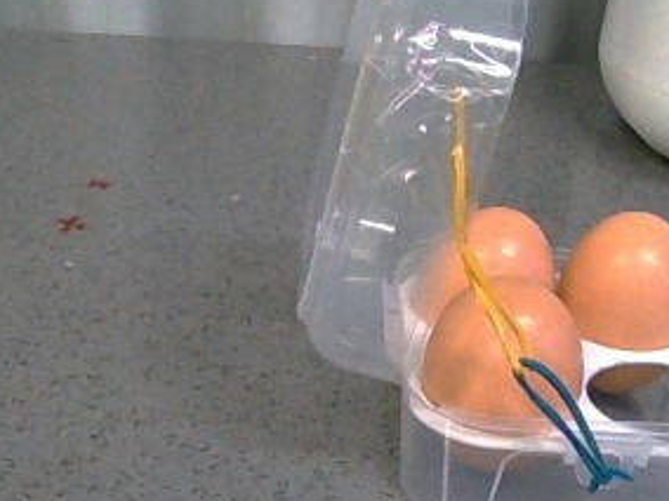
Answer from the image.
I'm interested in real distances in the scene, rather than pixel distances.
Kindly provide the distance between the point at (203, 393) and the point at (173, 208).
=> It comes to 15.5 cm.
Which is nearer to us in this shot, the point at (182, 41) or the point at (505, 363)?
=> Looks like the point at (505, 363).
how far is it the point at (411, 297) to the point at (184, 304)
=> Approximately 12.6 cm.
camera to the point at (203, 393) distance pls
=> Around 29.7 cm.
